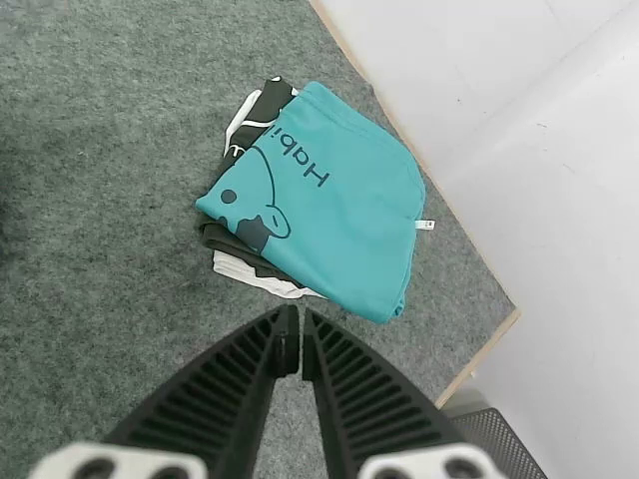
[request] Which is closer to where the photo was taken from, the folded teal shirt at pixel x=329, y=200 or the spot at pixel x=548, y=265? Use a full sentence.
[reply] The nearer one is the folded teal shirt at pixel x=329, y=200.
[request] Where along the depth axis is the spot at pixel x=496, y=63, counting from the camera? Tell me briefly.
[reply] Roughly 17.4 inches from the viewpoint.
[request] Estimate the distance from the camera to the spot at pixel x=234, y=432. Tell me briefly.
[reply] Roughly 3.2 inches from the viewpoint.
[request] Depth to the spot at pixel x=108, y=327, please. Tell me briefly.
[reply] Roughly 10.2 inches from the viewpoint.
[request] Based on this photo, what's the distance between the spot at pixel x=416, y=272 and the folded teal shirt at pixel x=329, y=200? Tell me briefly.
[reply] Estimated: 5.6 inches.
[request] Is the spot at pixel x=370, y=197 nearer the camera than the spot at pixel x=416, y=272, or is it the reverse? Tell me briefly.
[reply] Pretty sure it's the spot at pixel x=370, y=197.
